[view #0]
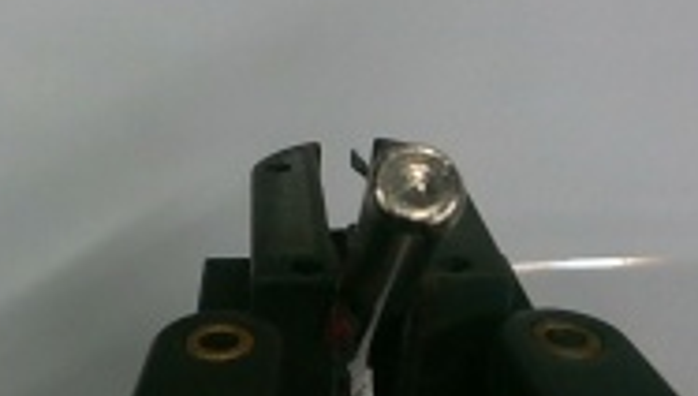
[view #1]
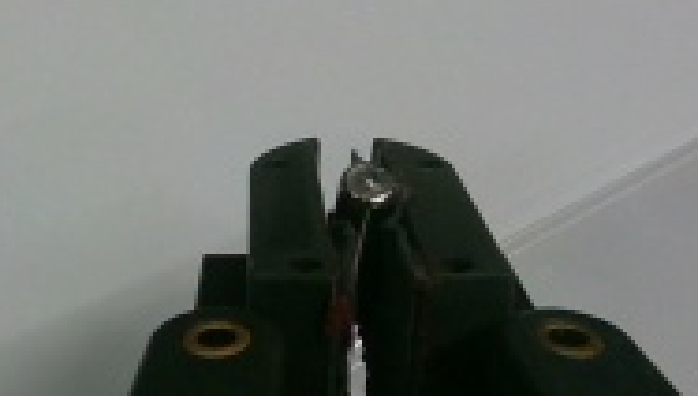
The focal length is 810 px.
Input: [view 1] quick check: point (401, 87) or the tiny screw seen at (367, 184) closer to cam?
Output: the tiny screw seen at (367, 184)
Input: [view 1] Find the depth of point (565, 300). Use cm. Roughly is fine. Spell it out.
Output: sixteen centimetres
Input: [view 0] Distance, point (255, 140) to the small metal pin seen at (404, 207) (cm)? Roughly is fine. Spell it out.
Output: ten centimetres
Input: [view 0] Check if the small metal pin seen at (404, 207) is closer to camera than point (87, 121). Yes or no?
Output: yes
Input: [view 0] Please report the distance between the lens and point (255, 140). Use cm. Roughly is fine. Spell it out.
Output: seventeen centimetres
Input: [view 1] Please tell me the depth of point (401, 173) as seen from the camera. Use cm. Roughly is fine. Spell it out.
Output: ten centimetres
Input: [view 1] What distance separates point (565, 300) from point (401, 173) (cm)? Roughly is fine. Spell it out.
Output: seven centimetres
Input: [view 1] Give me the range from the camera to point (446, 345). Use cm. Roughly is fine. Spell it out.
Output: eight centimetres
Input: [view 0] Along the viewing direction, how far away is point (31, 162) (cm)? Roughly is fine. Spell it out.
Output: sixteen centimetres
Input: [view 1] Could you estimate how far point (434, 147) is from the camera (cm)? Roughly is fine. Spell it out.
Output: eighteen centimetres
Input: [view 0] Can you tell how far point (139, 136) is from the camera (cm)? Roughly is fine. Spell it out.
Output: sixteen centimetres
